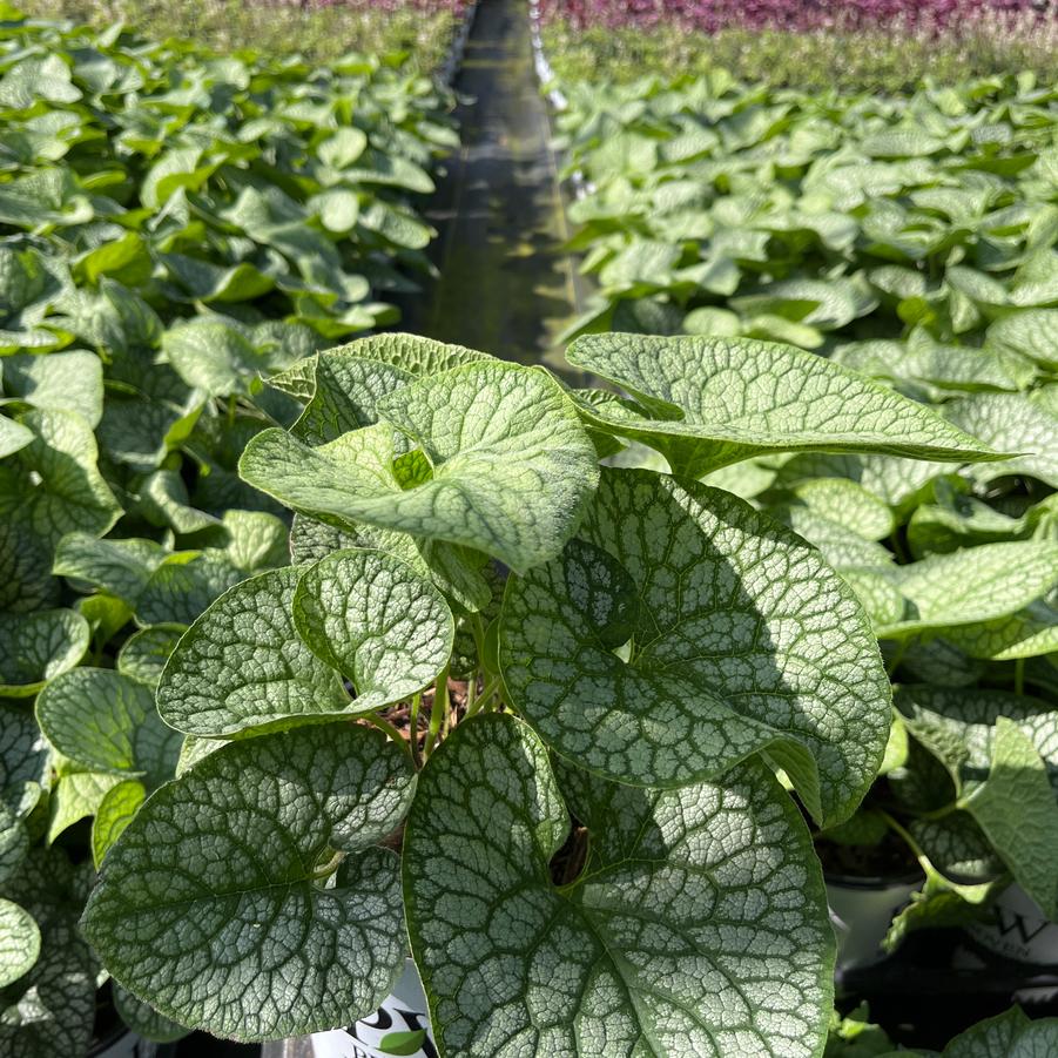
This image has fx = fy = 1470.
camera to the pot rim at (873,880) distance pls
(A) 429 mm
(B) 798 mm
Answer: (B) 798 mm
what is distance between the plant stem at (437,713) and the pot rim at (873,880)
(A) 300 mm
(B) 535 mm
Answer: (A) 300 mm
